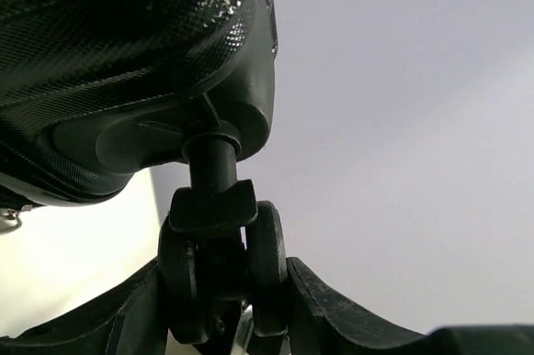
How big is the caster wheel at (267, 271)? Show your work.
True size ≈ 4.8 cm
Edges: (263, 202), (271, 335)
Apparent size = √((271 - 263)² + (335 - 202)²) = 133 px
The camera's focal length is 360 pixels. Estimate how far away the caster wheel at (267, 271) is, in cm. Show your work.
Depth = focal length · true size / apparent size = 360 · 4.8 / 133 = 13.0 cm
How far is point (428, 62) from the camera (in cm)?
54.4
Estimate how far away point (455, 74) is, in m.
0.542
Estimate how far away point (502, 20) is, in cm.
51.9
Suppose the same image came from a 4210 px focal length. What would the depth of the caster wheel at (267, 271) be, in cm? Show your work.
Depth = focal length · true size / apparent size = 4210 · 4.8 / 133 = 151.9 cm
